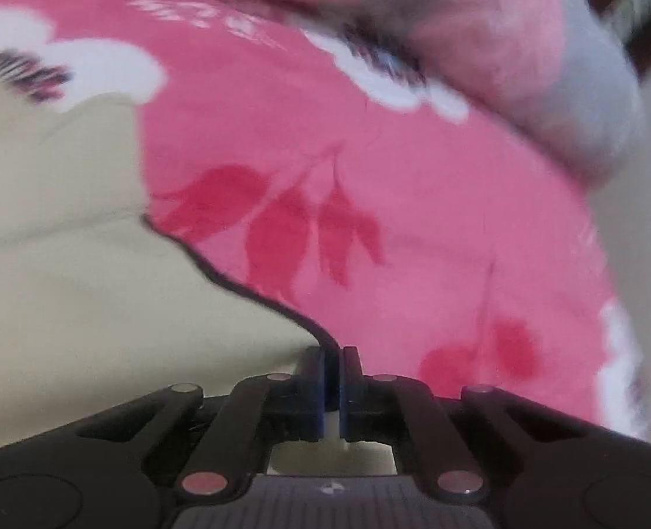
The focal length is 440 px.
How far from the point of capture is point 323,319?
0.22m

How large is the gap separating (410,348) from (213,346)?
0.13 meters

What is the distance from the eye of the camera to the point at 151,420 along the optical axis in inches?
2.97

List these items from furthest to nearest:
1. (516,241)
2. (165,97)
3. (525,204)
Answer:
(525,204) > (516,241) > (165,97)

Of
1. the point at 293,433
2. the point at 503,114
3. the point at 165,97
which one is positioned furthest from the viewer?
the point at 503,114

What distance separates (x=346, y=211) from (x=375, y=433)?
0.18m

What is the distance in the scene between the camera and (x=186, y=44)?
29.0 cm

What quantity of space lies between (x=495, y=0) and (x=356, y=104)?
0.24 metres

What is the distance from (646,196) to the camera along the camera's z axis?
1.12 meters

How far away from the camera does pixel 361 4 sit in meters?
0.40

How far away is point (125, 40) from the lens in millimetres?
261

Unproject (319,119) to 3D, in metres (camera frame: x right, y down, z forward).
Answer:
(-0.004, -0.106, 0.311)

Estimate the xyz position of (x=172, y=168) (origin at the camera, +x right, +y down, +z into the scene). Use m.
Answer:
(-0.082, -0.051, 0.221)

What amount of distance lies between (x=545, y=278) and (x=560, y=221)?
133 mm

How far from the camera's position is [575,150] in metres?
0.53

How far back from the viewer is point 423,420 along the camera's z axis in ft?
0.26

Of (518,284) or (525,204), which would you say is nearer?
(518,284)

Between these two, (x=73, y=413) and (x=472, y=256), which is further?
(x=472, y=256)

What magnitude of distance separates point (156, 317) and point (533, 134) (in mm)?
548

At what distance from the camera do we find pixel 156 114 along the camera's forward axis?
0.24 metres

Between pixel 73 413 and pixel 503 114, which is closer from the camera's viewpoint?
pixel 73 413

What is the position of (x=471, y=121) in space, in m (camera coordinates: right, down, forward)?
(0.167, -0.163, 0.464)

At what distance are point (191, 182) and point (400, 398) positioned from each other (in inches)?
6.75
